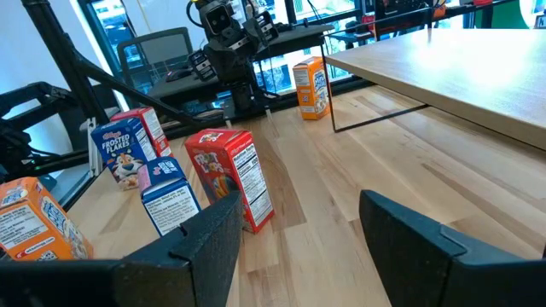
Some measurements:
### Relative to the gripper, where exactly is the blue cereal box seen at <171, 205>: left/right, above/below, ahead/behind?
10.2 cm left; 6.9 cm down; 11.1 cm forward.

### In this wrist-cam shot, is the red box seen at <220, 148> on the left or the right side of the fingers?
Left.

### How far away along the pointing direction is the red box seen at <220, 148> from the gripper fingertips?
17.7 cm.

